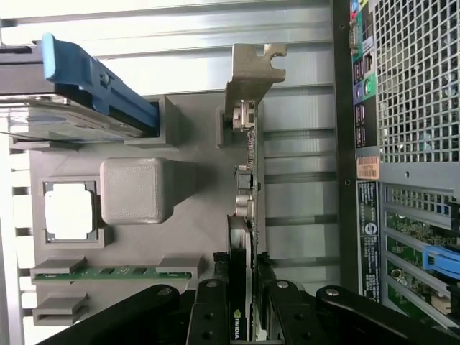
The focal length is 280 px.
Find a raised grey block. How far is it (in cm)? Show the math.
Position in the image: (137, 190)
Edges: (150, 157), (150, 223)
Size in pixels = 223 - 157 = 66 px
Real size ≈ 2.8 cm
Distance = focal length · real size / size in pixels = 280 · 2.8 / 66 = 11.9 cm
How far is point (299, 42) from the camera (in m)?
0.26
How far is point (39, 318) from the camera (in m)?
0.25
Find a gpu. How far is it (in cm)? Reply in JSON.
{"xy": [245, 184], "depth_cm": 15.2}
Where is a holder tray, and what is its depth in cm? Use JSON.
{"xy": [201, 230], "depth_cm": 26.2}
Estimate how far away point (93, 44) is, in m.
0.27
